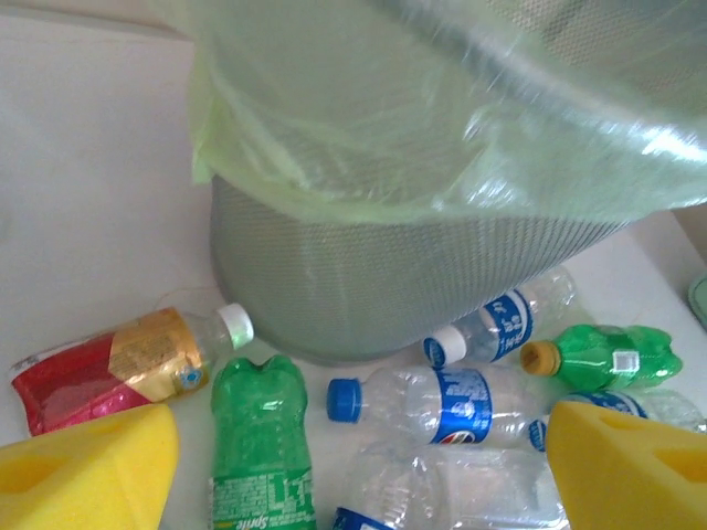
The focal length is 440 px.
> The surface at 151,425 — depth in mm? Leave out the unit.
84
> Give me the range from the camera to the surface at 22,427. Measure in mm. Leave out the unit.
257
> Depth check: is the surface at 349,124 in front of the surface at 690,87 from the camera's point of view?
Yes
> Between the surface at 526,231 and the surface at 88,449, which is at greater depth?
surface at 526,231
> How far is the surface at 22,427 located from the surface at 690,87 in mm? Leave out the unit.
414
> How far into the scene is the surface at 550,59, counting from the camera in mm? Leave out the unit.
92
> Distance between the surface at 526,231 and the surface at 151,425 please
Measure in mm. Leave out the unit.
131
